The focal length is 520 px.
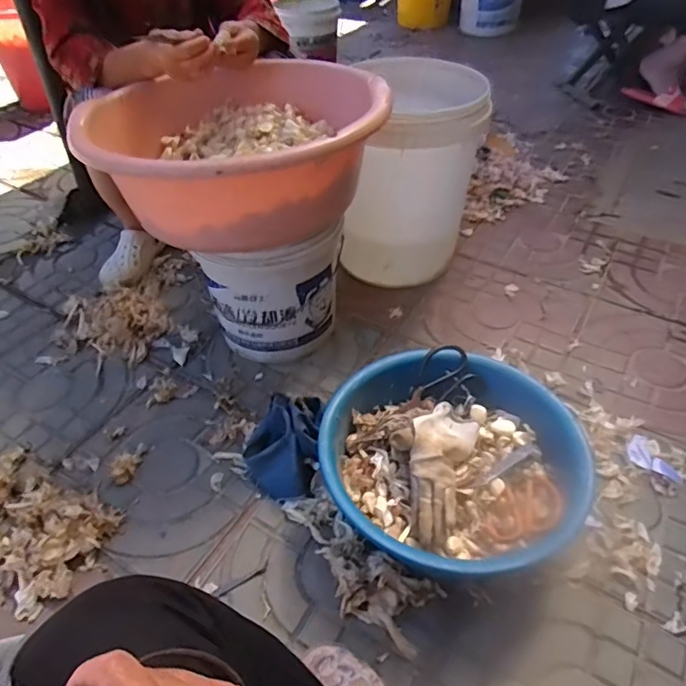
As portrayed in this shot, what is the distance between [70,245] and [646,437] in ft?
4.50

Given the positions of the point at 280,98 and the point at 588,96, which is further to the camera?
the point at 588,96

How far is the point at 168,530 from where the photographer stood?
0.75 m

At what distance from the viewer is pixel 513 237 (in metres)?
1.25

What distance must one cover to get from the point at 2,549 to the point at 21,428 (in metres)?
0.24

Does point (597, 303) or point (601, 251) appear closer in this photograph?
point (597, 303)

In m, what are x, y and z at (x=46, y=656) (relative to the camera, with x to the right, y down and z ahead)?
(-0.178, 0.188, 0.307)

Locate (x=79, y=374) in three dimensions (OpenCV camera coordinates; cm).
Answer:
(-50.5, 6.0, 98.9)

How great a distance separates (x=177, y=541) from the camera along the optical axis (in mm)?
743

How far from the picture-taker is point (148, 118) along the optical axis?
37.16 inches

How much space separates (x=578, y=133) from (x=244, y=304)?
51.33 inches

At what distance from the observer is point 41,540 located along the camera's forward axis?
0.70 meters

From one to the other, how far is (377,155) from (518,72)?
1580 millimetres

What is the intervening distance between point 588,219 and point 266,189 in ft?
2.87

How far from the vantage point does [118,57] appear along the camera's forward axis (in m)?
0.95

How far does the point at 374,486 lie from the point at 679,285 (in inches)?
32.73

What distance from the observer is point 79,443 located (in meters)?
0.86

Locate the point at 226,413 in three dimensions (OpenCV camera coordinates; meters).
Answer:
(-0.201, 0.121, 0.896)

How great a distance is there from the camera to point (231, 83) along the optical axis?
3.272 ft

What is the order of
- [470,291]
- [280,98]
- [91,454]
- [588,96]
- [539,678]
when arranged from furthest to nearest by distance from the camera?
[588,96]
[470,291]
[280,98]
[91,454]
[539,678]

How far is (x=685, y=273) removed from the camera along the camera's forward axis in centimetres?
113.5

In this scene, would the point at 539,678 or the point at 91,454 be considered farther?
the point at 91,454

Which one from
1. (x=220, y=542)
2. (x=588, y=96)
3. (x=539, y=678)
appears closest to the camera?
(x=539, y=678)
